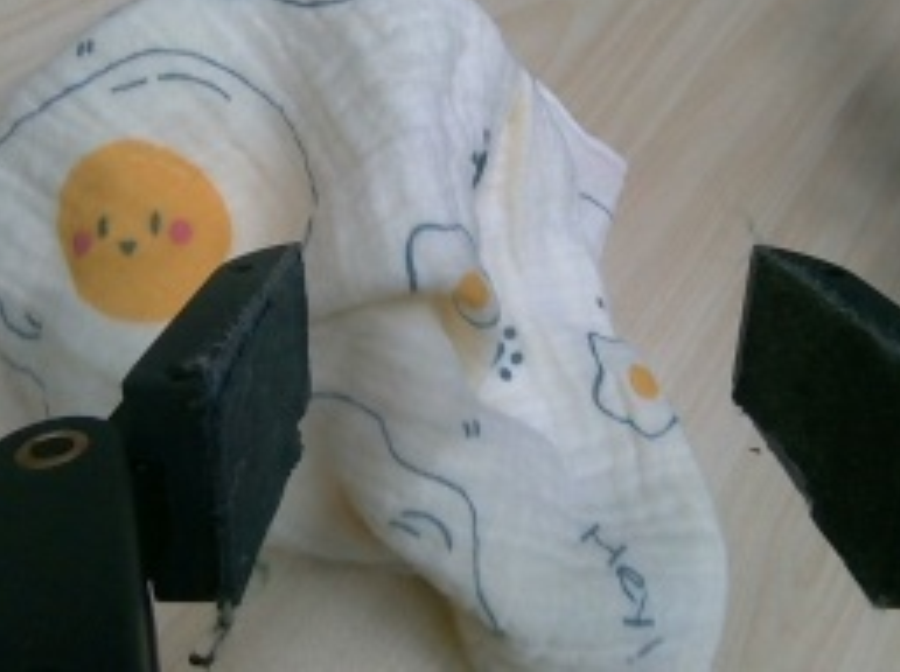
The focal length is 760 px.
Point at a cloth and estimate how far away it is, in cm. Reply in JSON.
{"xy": [302, 103], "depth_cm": 15.2}
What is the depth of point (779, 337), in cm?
9.5
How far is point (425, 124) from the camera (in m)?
0.143
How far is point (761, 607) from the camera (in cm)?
20.6
